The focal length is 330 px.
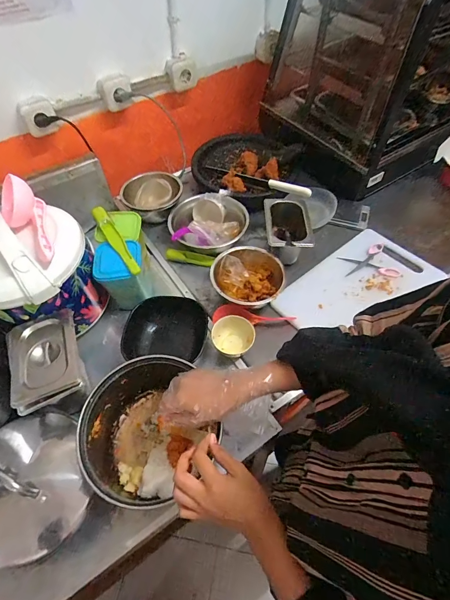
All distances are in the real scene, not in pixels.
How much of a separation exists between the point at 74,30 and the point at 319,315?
91.3 centimetres

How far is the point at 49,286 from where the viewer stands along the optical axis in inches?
24.07

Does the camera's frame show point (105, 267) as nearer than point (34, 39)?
Yes

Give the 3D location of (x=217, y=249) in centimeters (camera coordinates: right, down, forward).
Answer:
(-1.9, -13.4, 88.4)

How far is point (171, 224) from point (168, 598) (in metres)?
1.232

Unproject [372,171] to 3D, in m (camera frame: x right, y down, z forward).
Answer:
(0.464, -0.404, 1.053)

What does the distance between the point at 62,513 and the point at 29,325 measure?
34.1 centimetres

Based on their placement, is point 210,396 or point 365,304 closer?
point 210,396

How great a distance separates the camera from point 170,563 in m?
1.162

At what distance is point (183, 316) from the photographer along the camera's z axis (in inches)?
30.24

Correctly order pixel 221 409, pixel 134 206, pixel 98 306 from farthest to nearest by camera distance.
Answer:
pixel 134 206
pixel 98 306
pixel 221 409

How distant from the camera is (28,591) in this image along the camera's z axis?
52.6cm

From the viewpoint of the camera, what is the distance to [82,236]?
0.703m

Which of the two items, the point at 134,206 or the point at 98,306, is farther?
the point at 134,206

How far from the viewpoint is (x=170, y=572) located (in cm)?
115.5

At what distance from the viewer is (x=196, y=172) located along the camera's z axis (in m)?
1.054

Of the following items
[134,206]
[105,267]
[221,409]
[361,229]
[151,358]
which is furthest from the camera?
[361,229]

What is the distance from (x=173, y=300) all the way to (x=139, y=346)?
12.5 centimetres

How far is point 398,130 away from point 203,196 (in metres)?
0.642

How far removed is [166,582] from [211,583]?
0.154m

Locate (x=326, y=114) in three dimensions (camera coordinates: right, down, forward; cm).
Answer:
(33.4, -60.9, 109.7)

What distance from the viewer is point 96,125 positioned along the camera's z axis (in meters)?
1.064

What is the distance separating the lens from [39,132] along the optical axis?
0.910m
